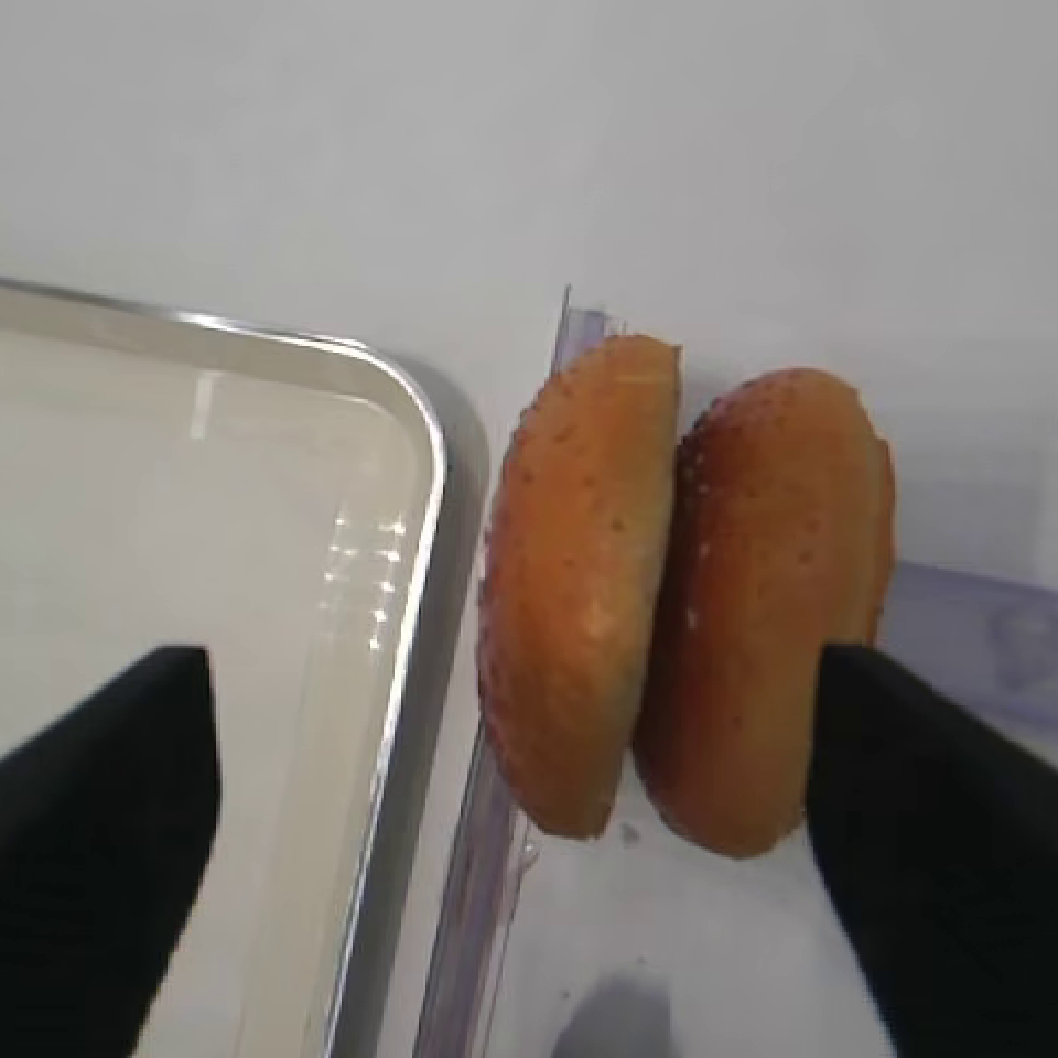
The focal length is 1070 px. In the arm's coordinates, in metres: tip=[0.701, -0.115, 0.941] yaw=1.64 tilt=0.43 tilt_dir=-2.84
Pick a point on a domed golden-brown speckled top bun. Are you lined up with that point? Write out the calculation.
Domed golden-brown speckled top bun: at (580, 516)
Going straight down, the gripper lands at: (540, 667)
Gap right in the image ≈ 0.006 m
Gap up in the image ≈ 0.023 m
Image right, in the arm's axes = (cos(yaw), sin(yaw)) = (cos(1.64), sin(1.64)) = (-0.069, 0.998)
Image up, in the arm's axes = (-sin(yaw), cos(yaw)) = (-0.998, -0.069)
Move = gap right · image right + gap up · image up = 0.006 · (-0.069, 0.998) + 0.023 · (-0.998, -0.069) = (-0.023, 0.004) m
Goal = tip + move = (0.701, -0.115) + (-0.023, 0.004) = (0.678, -0.111) m
Length of the move = √((-0.023)² + 0.004²) = 0.023 m
Lined up (within 0.02 m)? 0.023 ≥ 0.02, so no
